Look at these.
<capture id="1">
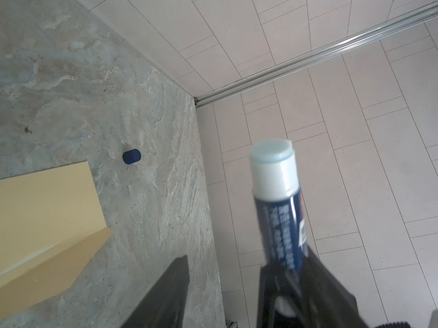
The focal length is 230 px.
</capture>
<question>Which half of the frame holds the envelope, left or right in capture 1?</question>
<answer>left</answer>
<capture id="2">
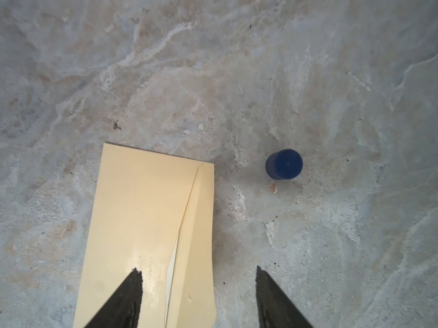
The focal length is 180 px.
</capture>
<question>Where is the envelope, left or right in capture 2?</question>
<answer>left</answer>
